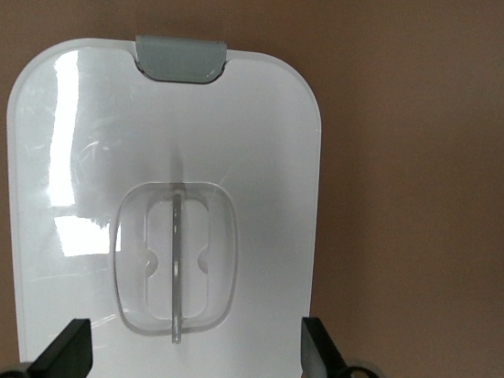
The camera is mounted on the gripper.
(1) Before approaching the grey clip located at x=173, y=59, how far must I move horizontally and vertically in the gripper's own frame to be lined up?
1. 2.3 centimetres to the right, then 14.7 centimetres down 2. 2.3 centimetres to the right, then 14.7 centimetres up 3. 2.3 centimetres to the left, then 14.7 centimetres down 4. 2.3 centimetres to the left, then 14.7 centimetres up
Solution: 4.
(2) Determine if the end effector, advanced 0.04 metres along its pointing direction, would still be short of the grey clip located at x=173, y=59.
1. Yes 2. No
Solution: 1.
